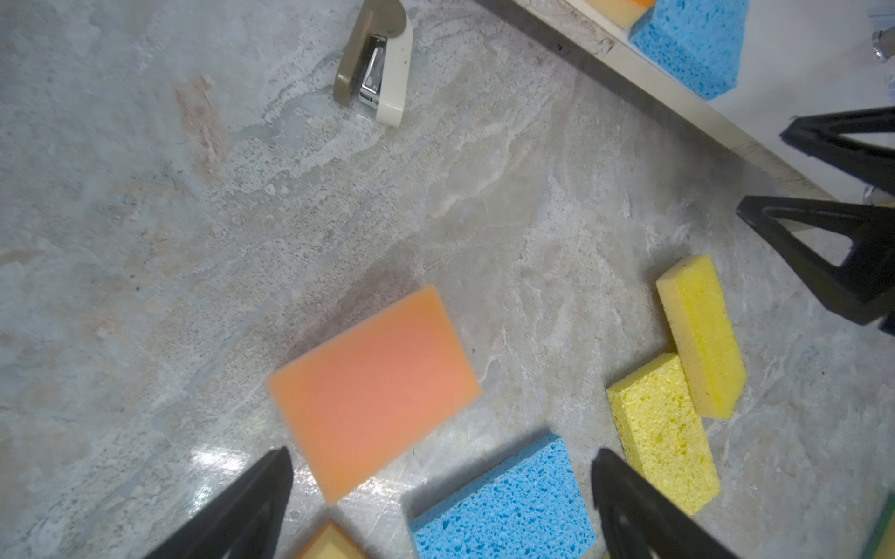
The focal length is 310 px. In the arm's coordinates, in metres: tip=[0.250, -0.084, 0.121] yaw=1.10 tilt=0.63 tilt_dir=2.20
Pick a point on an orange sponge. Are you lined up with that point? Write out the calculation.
Orange sponge: at (365, 394)
Spot straight below the gripper: (389, 400)
Gap right in the picture ≈ -0.013 m
Gap up in the picture ≈ 0.004 m
Picture right, in the arm's axes = (cos(yaw), sin(yaw)) = (cos(1.10), sin(1.10)) = (0.454, 0.891)
Picture up, in the arm's axes = (-sin(yaw), cos(yaw)) = (-0.891, 0.454)
Move = gap right * picture right + gap up * picture up = -0.013 * (0.454, 0.891) + 0.004 * (-0.891, 0.454) = (-0.009, -0.010) m
Target = tip + move = (0.250, -0.084) + (-0.009, -0.010) = (0.241, -0.094) m
Distance to move = sqrt((-0.009)^2 + (-0.010)^2) = 0.013 m
Lined up (within 0.02 m)? 0.013 < 0.02, so yes
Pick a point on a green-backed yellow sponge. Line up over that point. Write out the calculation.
Green-backed yellow sponge: at (654, 412)
Spot straight below the gripper: (389, 400)
Gap right in the picture ≈ 0.217 m
Gap up in the picture ≈ -0.031 m
Picture right, in the arm's axes = (cos(yaw), sin(yaw)) = (cos(1.10), sin(1.10)) = (0.454, 0.891)
Picture up, in the arm's axes = (-sin(yaw), cos(yaw)) = (-0.891, 0.454)
Move = gap right * picture right + gap up * picture up = 0.217 * (0.454, 0.891) + (-0.031) * (-0.891, 0.454) = (0.126, 0.179) m
Target = tip + move = (0.250, -0.084) + (0.126, 0.179) = (0.376, 0.095) m
Distance to move = sqrt(0.126^2 + 0.179^2) = 0.219 m
Already lined up (within 0.02 m)? 0.219 >= 0.02, so no
